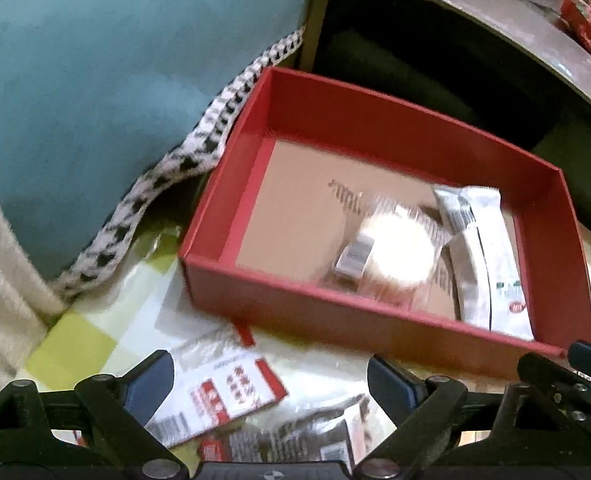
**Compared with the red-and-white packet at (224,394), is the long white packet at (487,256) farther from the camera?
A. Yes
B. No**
A. Yes

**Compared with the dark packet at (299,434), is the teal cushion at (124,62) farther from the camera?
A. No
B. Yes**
A. No

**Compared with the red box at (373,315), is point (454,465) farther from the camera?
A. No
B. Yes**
A. No

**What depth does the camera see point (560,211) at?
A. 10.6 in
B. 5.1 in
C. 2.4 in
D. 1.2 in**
A. 10.6 in

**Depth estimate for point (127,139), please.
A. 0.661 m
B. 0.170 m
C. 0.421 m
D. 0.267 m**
B. 0.170 m

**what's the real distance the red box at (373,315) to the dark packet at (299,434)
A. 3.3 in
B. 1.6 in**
A. 3.3 in

